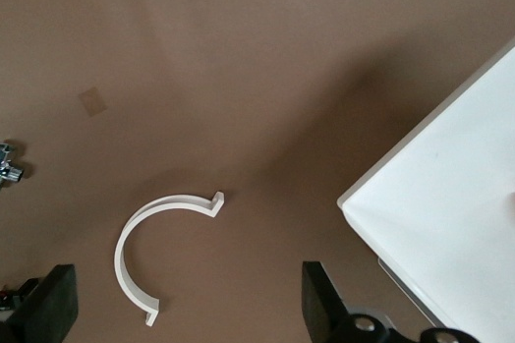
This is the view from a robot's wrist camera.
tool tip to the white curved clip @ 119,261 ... 34 cm
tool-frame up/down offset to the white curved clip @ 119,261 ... 13 cm down
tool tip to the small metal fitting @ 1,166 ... 36 cm
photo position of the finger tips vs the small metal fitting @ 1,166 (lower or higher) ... lower
